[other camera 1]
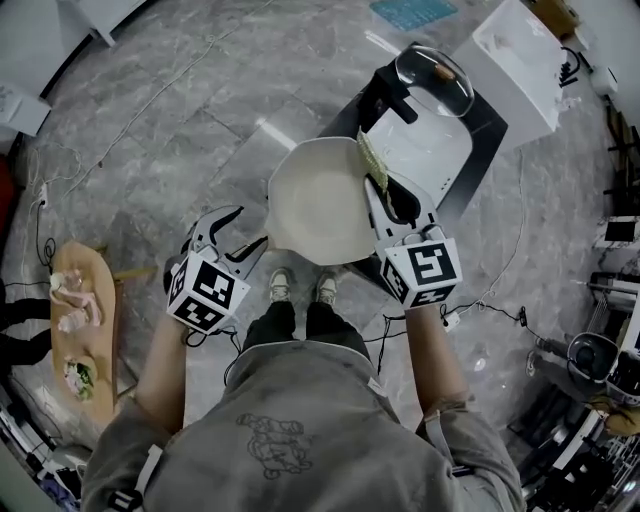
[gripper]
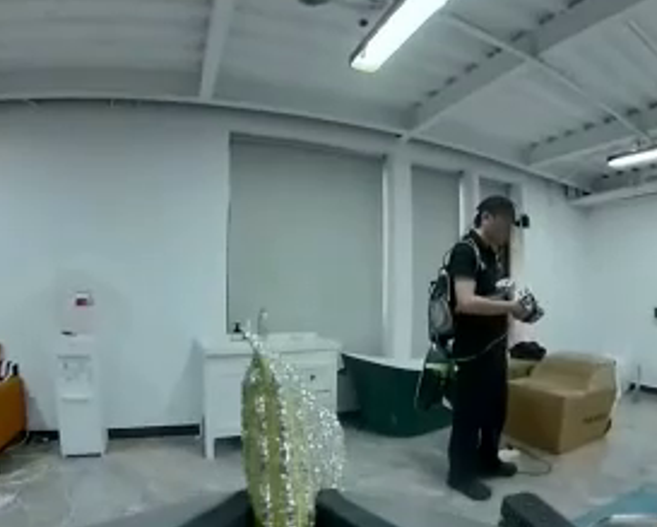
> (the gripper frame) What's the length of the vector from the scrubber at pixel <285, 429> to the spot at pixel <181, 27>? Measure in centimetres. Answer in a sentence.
Measured point to point, the scrubber at pixel <285, 429> and the spot at pixel <181, 27> are 276 cm apart.
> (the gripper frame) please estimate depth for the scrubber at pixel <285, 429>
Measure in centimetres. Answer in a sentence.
The scrubber at pixel <285, 429> sits 9 cm from the camera.
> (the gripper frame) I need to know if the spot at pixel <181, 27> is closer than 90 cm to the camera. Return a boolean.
False
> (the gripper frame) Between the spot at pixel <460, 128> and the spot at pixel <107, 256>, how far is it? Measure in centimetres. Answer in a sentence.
The estimated distance from the spot at pixel <460, 128> to the spot at pixel <107, 256> is 352 cm.
